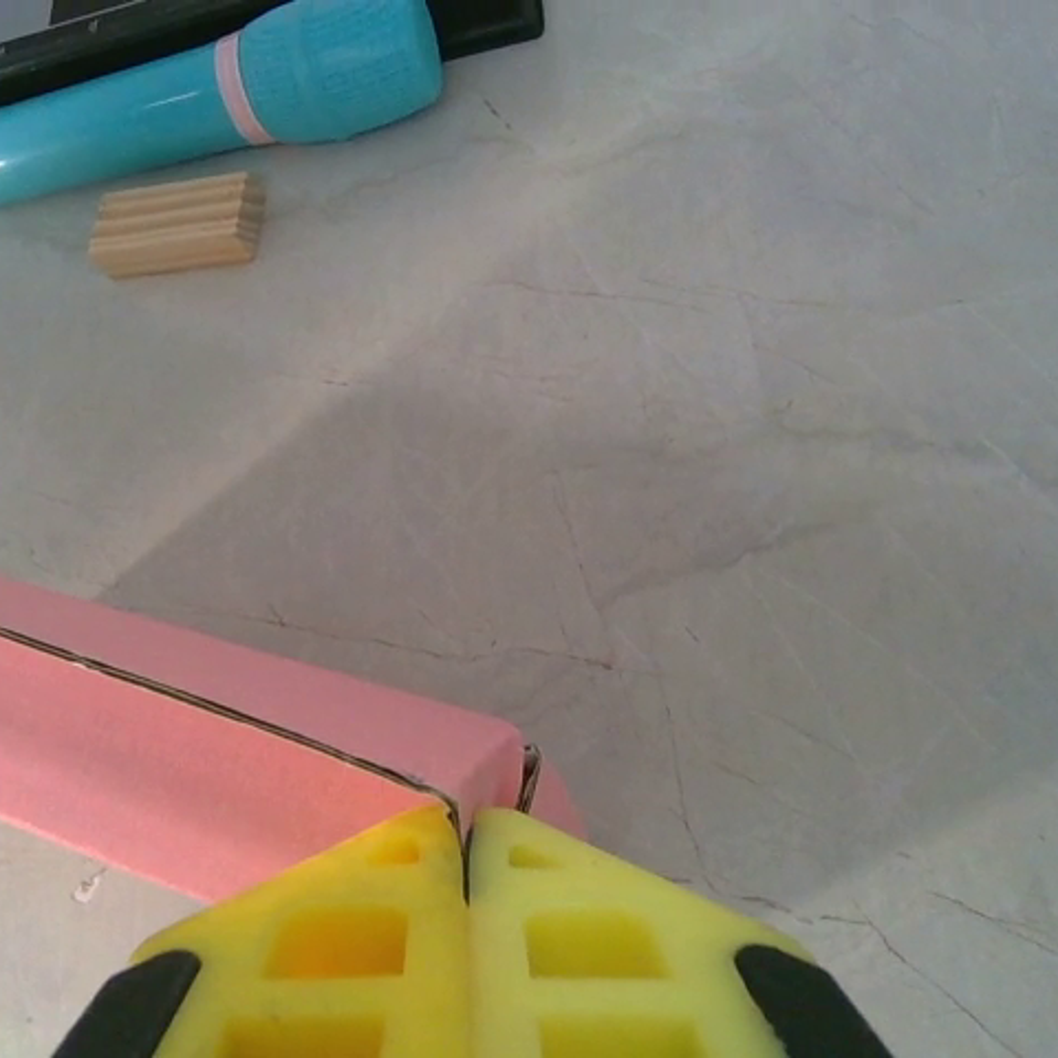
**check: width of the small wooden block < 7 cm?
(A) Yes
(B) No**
(A)

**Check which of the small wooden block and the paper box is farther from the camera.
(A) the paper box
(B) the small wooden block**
(B)

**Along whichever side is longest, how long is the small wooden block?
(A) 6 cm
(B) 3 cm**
(A)

